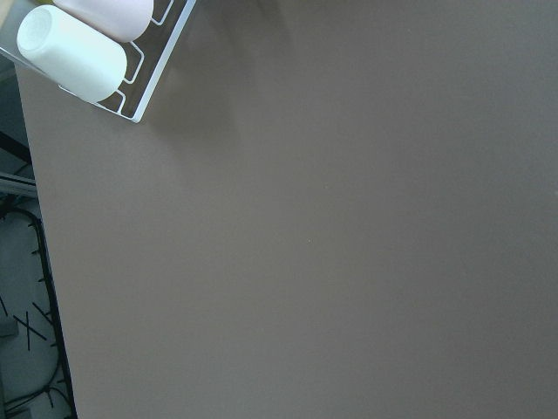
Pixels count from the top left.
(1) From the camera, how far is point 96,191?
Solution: 52.9 cm.
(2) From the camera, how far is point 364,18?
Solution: 47.2 cm.
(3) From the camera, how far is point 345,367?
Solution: 43.4 cm.
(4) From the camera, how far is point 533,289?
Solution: 40.1 cm.
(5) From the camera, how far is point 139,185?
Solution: 51.5 cm.
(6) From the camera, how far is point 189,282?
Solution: 48.5 cm.
